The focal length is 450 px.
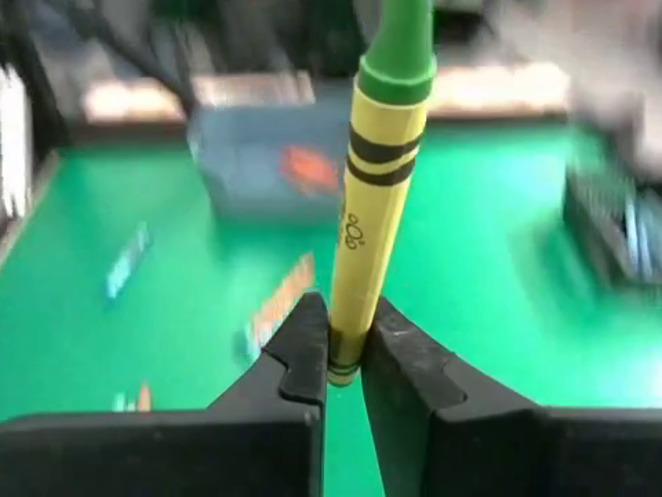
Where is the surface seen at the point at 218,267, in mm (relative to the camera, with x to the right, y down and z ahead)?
(-108, 18, 426)

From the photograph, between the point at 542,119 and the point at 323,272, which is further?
the point at 542,119

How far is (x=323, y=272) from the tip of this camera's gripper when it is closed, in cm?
31.8

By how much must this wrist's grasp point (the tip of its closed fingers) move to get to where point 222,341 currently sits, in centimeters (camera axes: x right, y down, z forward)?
(-9.5, 5.8, 25.6)

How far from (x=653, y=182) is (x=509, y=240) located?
16.9cm

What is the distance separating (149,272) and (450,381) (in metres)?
0.398

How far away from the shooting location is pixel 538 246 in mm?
467

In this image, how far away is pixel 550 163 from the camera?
584 mm

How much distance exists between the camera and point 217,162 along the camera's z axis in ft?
1.707

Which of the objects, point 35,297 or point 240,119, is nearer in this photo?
point 35,297

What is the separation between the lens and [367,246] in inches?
2.75

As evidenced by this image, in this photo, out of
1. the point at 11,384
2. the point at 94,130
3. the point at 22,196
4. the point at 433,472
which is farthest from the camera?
the point at 94,130

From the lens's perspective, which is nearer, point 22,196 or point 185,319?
point 185,319

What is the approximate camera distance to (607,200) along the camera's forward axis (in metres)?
0.477

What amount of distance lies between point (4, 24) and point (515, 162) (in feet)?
1.977

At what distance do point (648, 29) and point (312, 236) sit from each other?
4.185m

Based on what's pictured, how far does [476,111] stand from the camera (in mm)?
661

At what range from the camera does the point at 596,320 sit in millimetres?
399

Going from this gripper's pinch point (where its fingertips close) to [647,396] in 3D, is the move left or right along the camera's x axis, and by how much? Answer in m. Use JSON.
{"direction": "right", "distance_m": 0.234}

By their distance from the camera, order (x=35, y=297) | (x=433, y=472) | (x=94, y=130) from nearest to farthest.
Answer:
(x=433, y=472)
(x=35, y=297)
(x=94, y=130)

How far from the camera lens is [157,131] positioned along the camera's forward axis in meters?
0.591

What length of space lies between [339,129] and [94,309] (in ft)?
1.119

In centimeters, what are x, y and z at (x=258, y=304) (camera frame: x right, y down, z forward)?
(-6.4, 4.9, 39.6)

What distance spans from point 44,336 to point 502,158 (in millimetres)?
548

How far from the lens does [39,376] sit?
0.333m

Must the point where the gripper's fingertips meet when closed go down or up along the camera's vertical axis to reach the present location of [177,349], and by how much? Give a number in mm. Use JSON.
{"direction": "down", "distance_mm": 64}

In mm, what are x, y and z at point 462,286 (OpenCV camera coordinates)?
(122, 35, 422)
